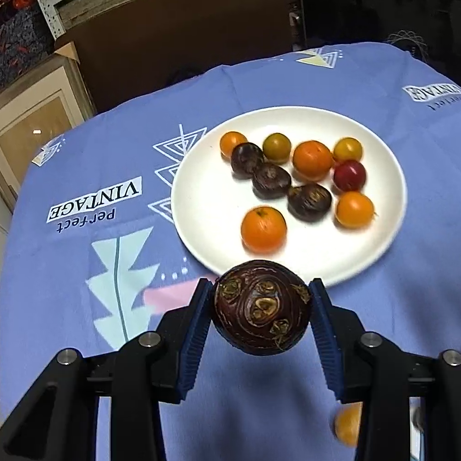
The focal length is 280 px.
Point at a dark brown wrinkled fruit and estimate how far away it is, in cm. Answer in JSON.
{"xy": [261, 311], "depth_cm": 10.0}
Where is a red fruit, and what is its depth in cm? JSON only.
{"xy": [350, 175], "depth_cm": 28.1}
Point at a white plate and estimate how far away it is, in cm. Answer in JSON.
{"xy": [211, 202], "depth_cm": 31.7}
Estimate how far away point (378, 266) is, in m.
0.259
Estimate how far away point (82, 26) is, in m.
0.690
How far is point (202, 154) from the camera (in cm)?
34.0
